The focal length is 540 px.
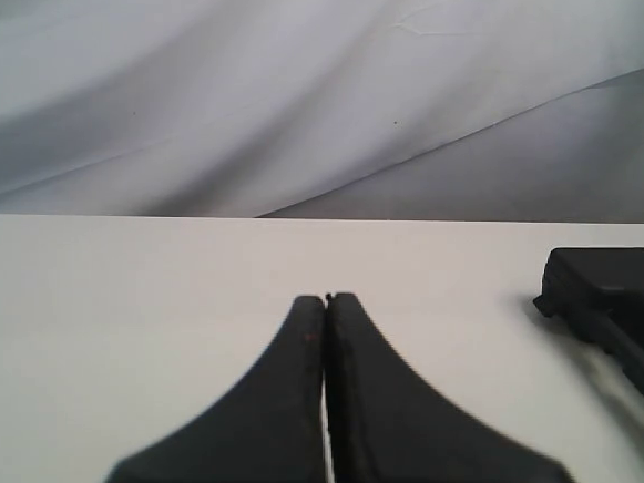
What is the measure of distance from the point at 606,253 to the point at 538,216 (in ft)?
1.82

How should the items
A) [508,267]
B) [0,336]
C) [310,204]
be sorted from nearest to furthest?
[0,336]
[508,267]
[310,204]

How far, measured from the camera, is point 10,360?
0.45 meters

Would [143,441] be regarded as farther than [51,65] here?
No

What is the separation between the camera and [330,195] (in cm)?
98.2

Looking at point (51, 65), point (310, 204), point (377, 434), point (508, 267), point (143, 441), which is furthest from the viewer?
point (310, 204)

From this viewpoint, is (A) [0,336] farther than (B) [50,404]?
Yes

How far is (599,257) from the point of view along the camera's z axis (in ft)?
1.70

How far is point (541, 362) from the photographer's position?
0.47 metres

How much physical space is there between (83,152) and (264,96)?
305mm

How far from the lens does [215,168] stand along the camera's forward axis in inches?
36.31

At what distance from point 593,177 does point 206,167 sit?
0.71 m

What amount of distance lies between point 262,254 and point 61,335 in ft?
0.73

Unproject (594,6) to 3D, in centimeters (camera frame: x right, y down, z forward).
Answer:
(44.0, -38.1, 87.1)

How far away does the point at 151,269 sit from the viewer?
587 mm

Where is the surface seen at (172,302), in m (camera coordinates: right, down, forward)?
(-0.144, 0.059, 0.532)

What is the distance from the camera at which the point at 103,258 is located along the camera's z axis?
60.7cm

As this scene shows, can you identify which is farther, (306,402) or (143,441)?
(143,441)

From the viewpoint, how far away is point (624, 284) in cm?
47.5

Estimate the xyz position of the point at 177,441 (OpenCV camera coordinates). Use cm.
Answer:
(-1.6, 2.3, 6.4)

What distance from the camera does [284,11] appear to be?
826mm

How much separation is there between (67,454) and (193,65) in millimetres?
628

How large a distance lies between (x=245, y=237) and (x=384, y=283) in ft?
0.61
